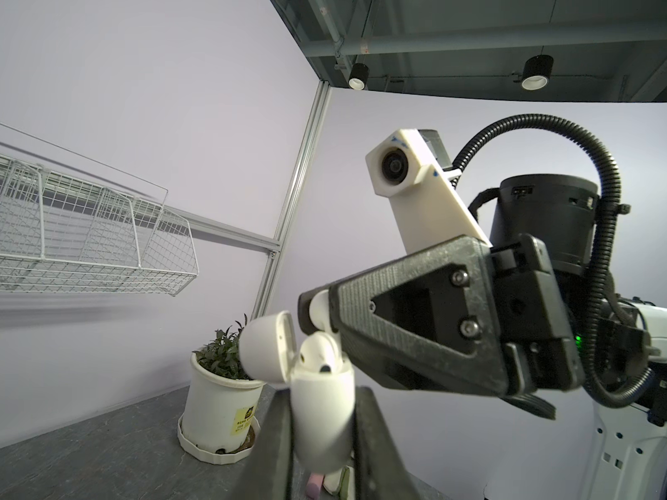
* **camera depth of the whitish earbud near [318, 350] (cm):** 8.6
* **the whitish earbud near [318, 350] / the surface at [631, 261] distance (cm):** 85.5
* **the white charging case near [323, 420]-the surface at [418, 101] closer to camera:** white charging case near [323, 420]
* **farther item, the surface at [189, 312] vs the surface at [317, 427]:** surface at [189, 312]
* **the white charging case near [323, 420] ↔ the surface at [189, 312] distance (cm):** 71.4
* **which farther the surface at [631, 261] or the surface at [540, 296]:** surface at [631, 261]
